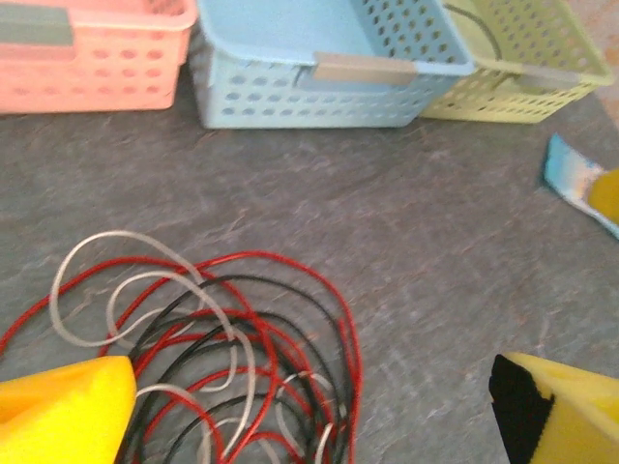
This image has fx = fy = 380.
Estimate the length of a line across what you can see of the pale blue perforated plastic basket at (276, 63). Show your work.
True size ≈ 21.0 cm
Edges: (191, 64), (473, 64)
Size in the image = 473 − 191 = 282 px
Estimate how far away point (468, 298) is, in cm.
30.6
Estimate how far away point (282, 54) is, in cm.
22.0
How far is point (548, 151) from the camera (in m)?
0.43
